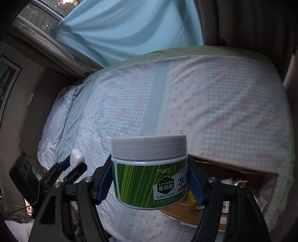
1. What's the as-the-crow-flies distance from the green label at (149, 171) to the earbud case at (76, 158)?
Around 16.8 cm
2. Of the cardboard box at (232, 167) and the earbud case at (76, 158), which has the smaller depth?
The earbud case
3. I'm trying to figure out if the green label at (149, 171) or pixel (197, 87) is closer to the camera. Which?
The green label at (149, 171)
